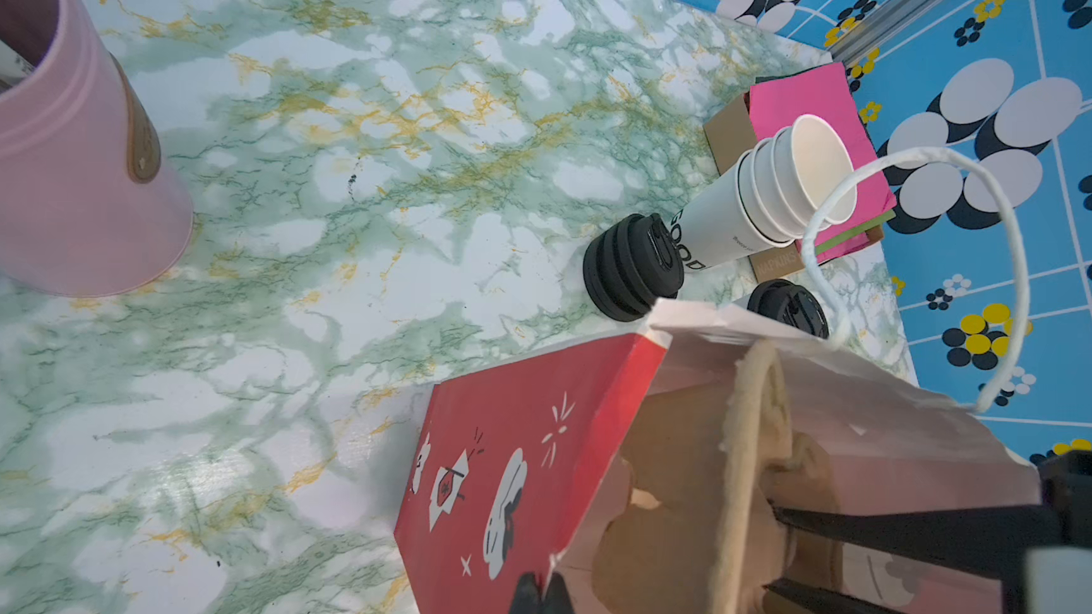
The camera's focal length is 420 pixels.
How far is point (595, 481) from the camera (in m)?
0.096
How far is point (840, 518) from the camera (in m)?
0.156
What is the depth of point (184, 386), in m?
0.271
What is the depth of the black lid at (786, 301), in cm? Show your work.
Physical span ≈ 6.8 cm
Edges: (755, 289), (825, 317)
Apparent span = sqrt((825 - 755)^2 + (317 - 289)^2) = 75 px
Depth = focal length * physical span / apparent span = 420 * 6.8 / 75 = 38.1 cm
